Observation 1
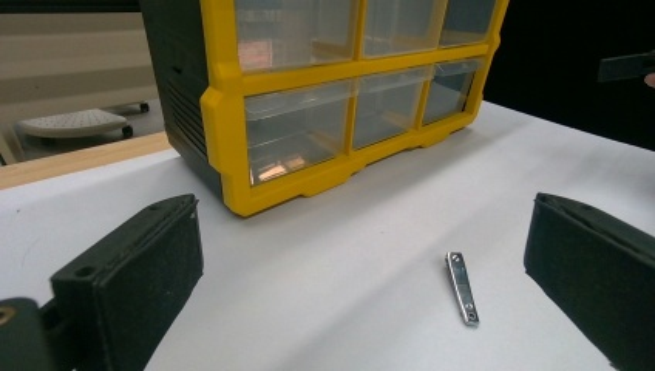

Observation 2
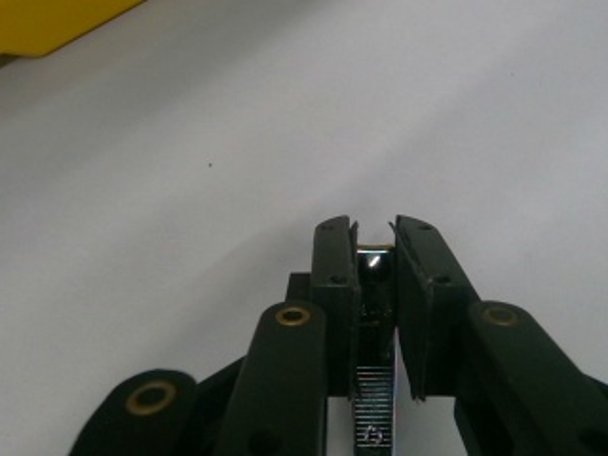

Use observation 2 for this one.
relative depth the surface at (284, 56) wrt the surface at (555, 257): 3 cm.
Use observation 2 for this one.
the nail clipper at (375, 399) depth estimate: 8 cm.
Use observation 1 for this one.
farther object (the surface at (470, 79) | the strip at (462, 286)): The surface at (470, 79).
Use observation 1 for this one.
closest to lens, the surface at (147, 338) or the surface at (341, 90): The surface at (147, 338).
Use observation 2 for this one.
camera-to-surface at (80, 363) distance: 12 cm.
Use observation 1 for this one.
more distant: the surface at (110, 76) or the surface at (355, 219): The surface at (110, 76).
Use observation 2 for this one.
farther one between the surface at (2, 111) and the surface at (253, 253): The surface at (2, 111).
